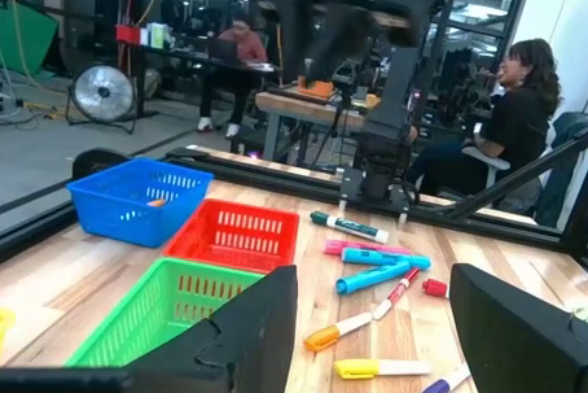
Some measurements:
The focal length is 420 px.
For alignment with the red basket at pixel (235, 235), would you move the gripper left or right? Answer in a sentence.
Relative to the end effector, the red basket at pixel (235, 235) falls on the left.
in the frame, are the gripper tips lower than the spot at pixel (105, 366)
No.
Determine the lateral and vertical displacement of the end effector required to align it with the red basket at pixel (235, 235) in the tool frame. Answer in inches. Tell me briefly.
It's 5.4in to the left and 5.7in down.
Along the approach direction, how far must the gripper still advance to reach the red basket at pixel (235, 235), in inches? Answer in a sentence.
The remaining forward travel before the fingers are even with the red basket at pixel (235, 235) is 14.7in.
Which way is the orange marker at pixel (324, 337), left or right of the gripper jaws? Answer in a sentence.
Relative to the end effector, the orange marker at pixel (324, 337) falls on the left.
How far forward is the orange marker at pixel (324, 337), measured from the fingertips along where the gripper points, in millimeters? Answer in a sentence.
Ignoring sideways offset, the orange marker at pixel (324, 337) is ahead of the fingertips along the gripper's pointing direction by 221mm.
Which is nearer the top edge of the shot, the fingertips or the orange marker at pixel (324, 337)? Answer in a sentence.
The fingertips are closer to the top edge than the orange marker at pixel (324, 337).
